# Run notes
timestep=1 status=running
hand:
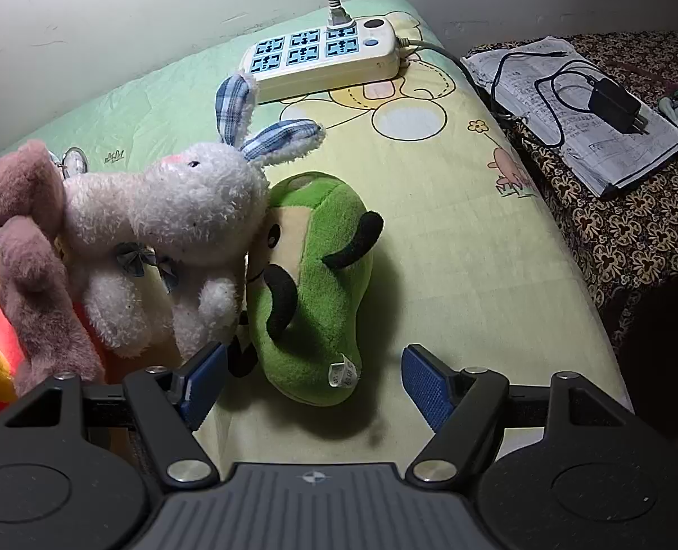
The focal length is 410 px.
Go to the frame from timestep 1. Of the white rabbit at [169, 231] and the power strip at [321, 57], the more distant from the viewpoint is the power strip.
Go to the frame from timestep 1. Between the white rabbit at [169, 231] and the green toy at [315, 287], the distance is 7.8 cm.
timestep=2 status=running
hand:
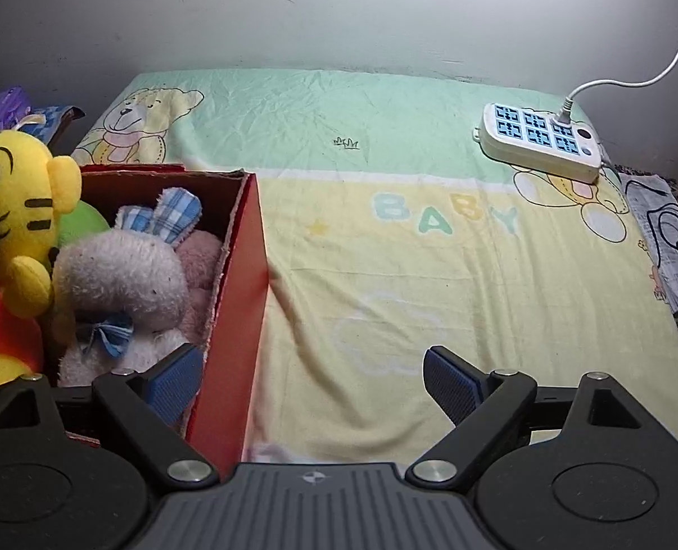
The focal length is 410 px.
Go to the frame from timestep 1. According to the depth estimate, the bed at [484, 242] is 27.6 cm from the camera.
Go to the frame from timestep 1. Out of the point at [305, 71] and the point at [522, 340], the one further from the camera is the point at [305, 71].
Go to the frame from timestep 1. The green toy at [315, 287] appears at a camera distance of 21.1 cm.
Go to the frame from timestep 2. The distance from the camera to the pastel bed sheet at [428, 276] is 39.2 cm.
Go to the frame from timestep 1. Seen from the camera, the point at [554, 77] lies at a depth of 50.6 cm.
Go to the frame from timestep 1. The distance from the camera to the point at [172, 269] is 21.6 cm.
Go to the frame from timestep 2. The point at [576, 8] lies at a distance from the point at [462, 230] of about 44.8 cm.
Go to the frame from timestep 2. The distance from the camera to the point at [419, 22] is 54.8 cm.
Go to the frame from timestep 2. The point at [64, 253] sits 20.1 cm from the camera.
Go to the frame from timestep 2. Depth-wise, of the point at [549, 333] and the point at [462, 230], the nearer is the point at [549, 333].
